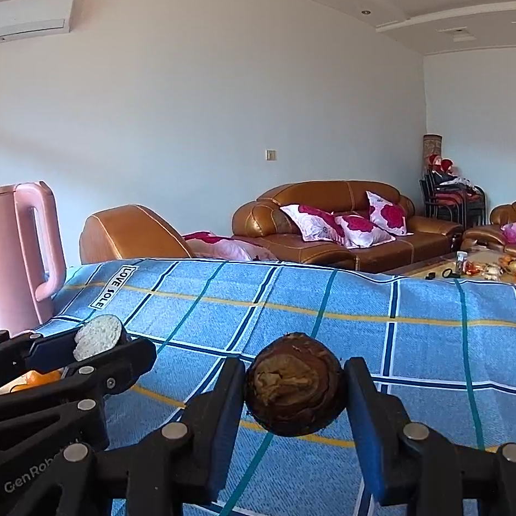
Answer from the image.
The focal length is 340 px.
distance from the brown wrinkled fruit at (x=295, y=382) to the kettle at (x=14, y=291):
0.470m
the brown wrinkled fruit grasp width:
0.035m
estimated depth of the brown wrinkled fruit:
0.107m
